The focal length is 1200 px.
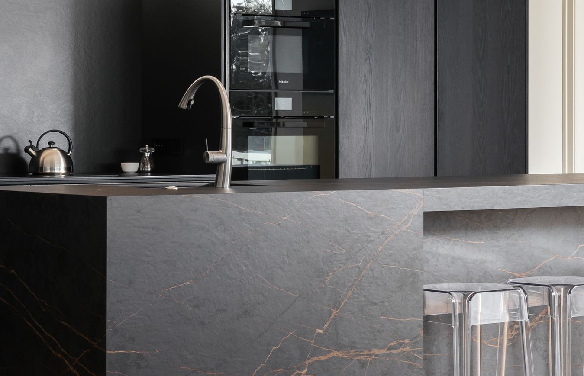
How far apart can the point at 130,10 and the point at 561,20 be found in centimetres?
278

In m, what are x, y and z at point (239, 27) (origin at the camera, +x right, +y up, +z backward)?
(-0.24, 0.73, -5.42)

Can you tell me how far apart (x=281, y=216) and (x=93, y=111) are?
7.82ft

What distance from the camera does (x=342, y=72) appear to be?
567 cm

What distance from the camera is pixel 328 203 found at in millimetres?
3558

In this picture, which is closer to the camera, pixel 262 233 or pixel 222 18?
pixel 262 233

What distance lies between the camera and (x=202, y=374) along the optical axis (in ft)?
11.0

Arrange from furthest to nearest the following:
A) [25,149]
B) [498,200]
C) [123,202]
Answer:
[25,149]
[498,200]
[123,202]

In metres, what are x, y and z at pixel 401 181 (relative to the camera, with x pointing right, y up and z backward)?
(0.38, 0.02, -4.18)

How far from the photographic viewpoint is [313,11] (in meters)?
5.62

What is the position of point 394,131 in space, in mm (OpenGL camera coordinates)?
(492, 273, -5836)

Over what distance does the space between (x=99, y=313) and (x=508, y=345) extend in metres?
1.73

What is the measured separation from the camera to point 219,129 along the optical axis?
211 inches

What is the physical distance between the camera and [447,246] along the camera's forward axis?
4156mm

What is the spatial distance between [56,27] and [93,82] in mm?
316

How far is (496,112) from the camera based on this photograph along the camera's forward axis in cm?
618

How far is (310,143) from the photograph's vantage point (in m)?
5.65

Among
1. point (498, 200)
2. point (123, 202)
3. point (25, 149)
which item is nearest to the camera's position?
point (123, 202)

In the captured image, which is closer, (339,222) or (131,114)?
(339,222)

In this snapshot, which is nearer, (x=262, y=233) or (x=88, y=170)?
(x=262, y=233)

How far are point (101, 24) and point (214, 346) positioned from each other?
2694 millimetres

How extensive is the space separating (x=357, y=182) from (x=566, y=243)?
0.87 meters

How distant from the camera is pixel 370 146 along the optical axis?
227 inches
